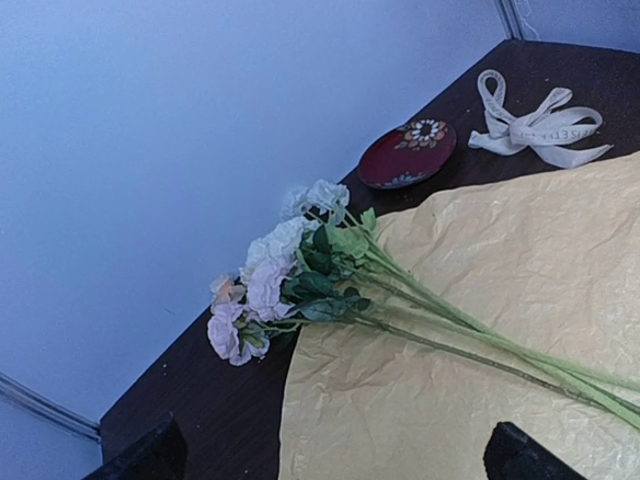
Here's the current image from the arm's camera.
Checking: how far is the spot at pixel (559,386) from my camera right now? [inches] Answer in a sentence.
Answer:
The depth of the spot at pixel (559,386) is 9.0 in.
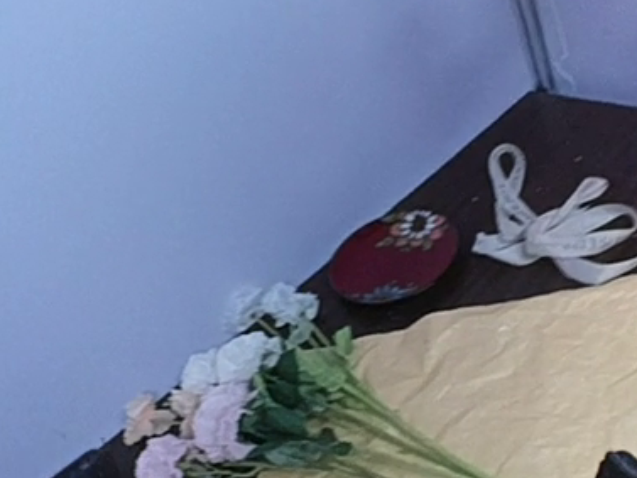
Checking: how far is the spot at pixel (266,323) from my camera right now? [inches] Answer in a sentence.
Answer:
The depth of the spot at pixel (266,323) is 26.6 in.
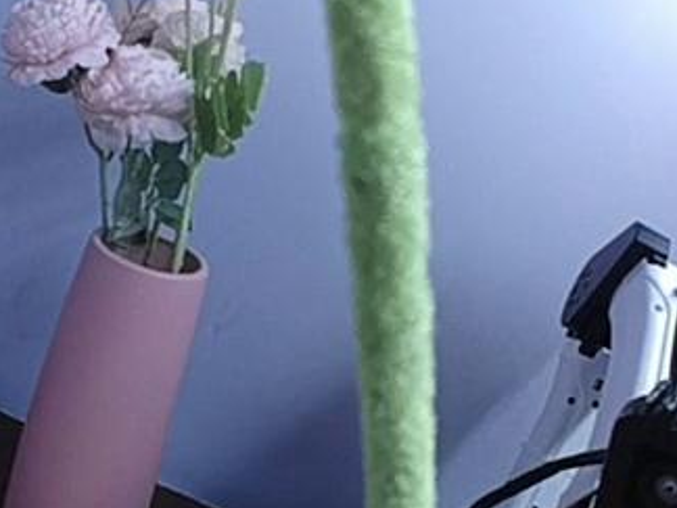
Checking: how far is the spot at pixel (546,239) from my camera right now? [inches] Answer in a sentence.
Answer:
The depth of the spot at pixel (546,239) is 25.8 in.
